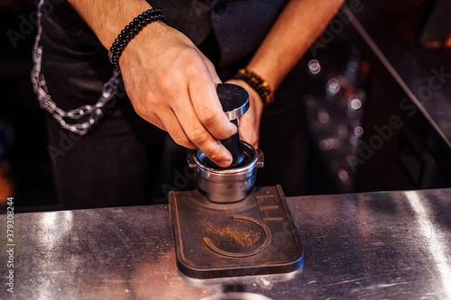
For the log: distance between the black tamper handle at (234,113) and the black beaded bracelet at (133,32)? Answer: 15.7 cm
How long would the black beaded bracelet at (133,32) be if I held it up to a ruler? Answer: 7.3 cm
